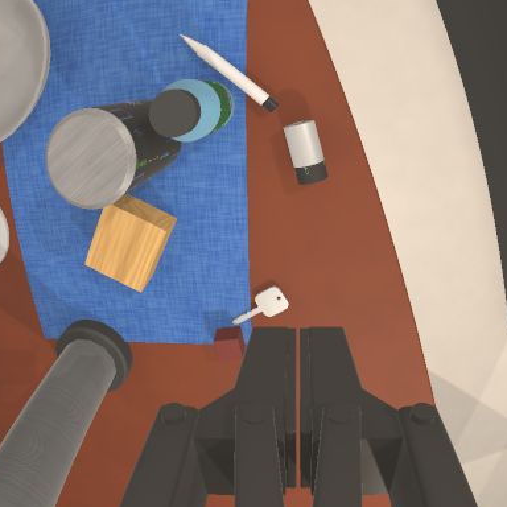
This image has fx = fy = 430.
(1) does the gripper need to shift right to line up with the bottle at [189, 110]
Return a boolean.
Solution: False
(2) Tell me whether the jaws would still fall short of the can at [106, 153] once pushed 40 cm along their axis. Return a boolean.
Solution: False
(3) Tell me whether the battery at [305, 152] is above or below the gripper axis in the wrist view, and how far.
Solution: Up: 1.1 cm
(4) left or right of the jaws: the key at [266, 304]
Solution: Left
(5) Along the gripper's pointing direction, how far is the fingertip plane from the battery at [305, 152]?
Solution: 25.6 cm
